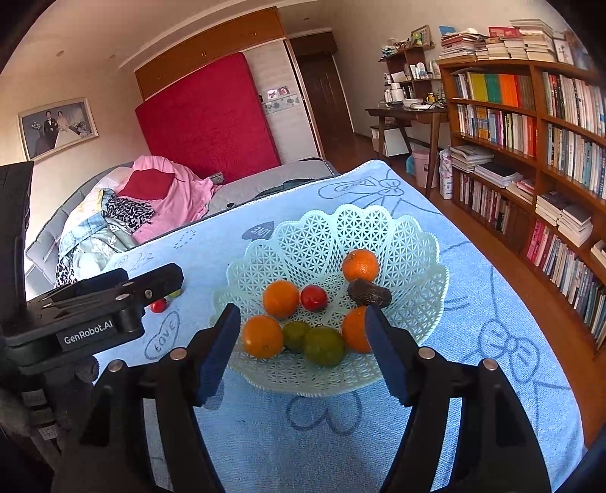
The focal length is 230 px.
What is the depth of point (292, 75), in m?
2.608
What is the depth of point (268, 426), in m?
0.149
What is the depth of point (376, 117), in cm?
316.5
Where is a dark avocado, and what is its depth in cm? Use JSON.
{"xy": [369, 294], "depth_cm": 18.6}
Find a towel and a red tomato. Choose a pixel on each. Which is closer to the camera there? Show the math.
Towel: at (474, 303), depth ≈ 17.6 cm
Red tomato: at (313, 298), depth ≈ 22.1 cm
Comparison: 17.6 < 22.1
Answer: towel
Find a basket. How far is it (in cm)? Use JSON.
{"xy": [379, 228], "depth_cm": 24.6}
